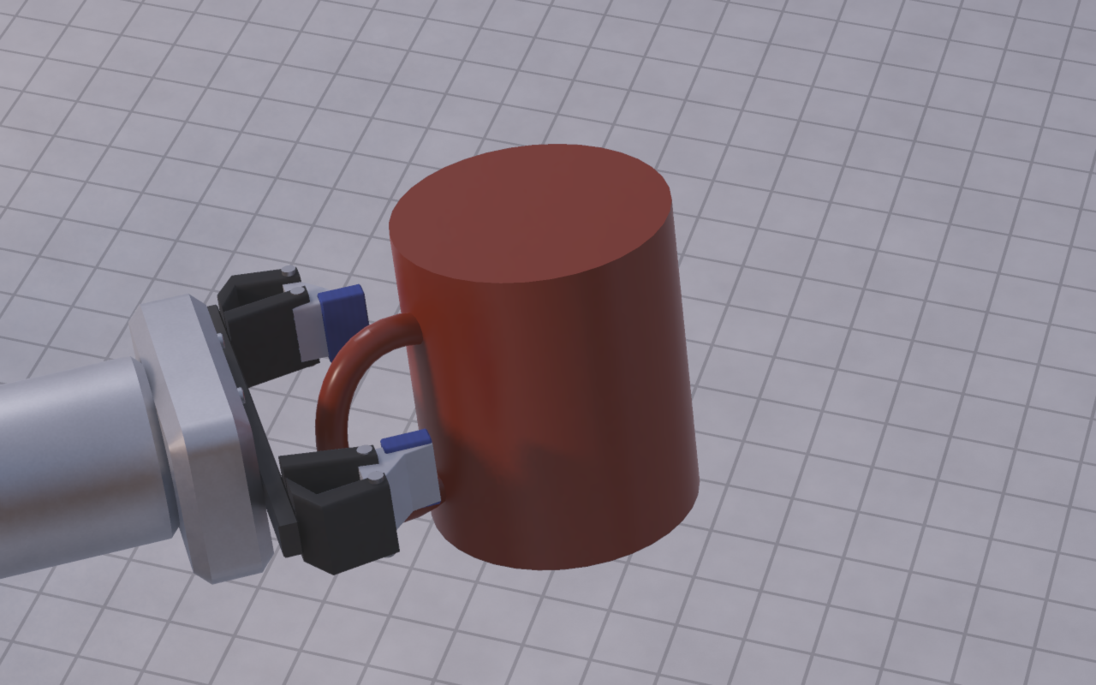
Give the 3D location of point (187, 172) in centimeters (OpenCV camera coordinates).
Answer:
(-29.7, -14.0, 269.1)

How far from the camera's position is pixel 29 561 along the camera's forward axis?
3.151ft

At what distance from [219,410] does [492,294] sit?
86mm

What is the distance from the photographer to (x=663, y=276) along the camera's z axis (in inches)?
38.05

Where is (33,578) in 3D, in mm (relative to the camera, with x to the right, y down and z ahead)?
(-369, 169, 2343)

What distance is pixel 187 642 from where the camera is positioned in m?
2.30

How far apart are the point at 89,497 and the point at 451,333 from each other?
0.12 m

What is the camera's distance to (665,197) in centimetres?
97.5

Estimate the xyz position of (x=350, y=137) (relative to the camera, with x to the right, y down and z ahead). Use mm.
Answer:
(-165, -171, 2726)

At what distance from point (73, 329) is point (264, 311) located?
1551mm

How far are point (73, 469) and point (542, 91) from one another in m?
1.85

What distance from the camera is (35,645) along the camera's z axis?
2.29 m

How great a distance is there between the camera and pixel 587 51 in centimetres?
281.6

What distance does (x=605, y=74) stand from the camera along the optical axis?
2791 mm

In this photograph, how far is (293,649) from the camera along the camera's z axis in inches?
90.19

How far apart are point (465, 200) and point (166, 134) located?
177.2 centimetres

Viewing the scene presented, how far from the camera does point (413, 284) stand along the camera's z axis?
963 mm

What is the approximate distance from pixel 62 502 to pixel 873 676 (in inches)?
54.51
